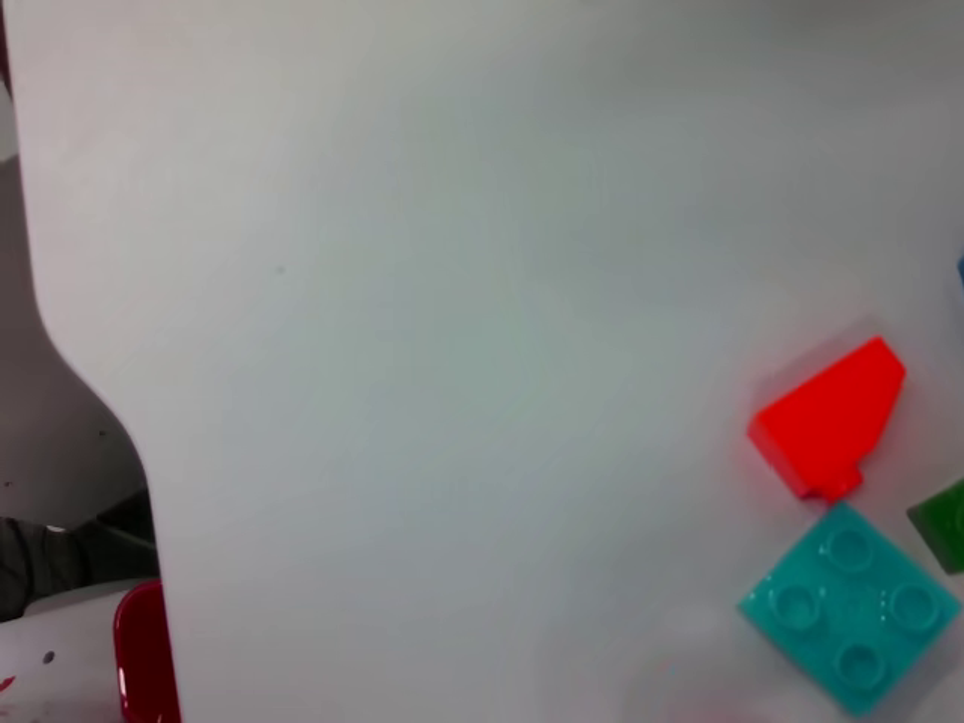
Guess the length of the red wedge.
1.2 in
The red wedge — how wide is it in reality?
0.8 in
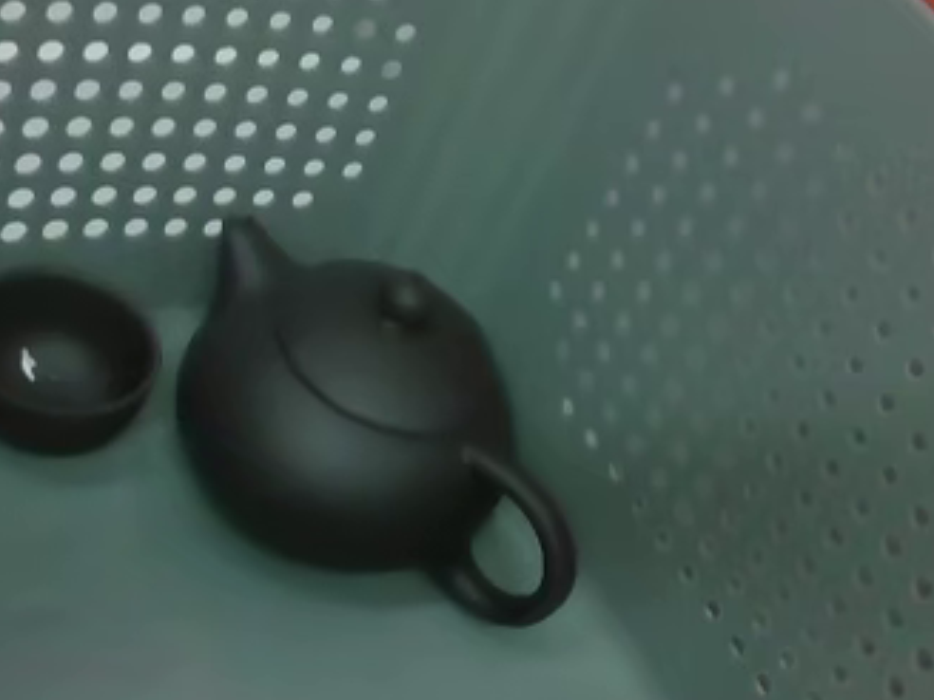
The black teapot — how wide is it in reality?
3.3 in
